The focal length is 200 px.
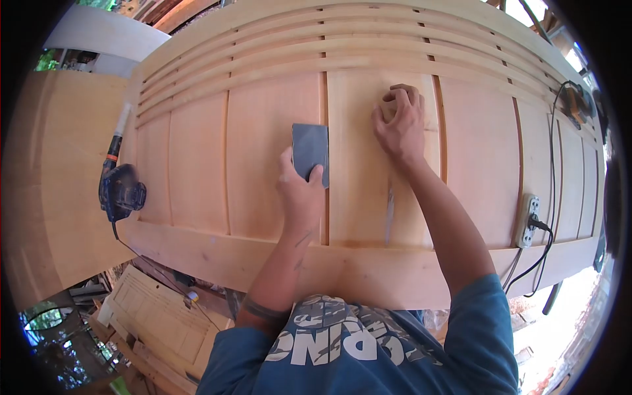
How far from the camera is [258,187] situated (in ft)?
1.29

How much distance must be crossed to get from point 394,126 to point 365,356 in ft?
1.00

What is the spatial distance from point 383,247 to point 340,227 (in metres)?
0.09

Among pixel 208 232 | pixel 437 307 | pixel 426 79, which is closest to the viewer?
pixel 426 79

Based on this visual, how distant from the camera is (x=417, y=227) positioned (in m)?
0.33

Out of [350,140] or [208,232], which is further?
[208,232]

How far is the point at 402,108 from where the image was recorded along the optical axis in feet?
0.82

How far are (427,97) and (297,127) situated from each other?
0.805 feet

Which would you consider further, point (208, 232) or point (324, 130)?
point (208, 232)

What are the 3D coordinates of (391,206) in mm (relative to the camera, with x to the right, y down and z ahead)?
(142, 1, 338)

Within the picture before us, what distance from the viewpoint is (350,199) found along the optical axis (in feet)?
1.15

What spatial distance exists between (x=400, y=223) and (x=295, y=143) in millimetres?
229

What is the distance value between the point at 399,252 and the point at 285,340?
244mm

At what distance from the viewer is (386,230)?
34.4cm

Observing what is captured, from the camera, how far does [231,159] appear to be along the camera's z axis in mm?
398

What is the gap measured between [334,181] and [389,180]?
9.8 centimetres

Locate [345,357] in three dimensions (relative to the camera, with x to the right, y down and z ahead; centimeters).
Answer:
(3.8, 16.8, 17.6)

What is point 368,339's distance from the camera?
7.91 inches

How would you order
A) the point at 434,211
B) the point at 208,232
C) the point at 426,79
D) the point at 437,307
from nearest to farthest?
the point at 434,211, the point at 426,79, the point at 437,307, the point at 208,232

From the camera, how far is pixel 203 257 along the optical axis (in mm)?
447

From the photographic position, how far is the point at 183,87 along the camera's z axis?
0.40 meters

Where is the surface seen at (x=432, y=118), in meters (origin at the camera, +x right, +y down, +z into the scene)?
(0.219, -0.156, 0.291)

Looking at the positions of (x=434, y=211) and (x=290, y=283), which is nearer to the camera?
(x=434, y=211)
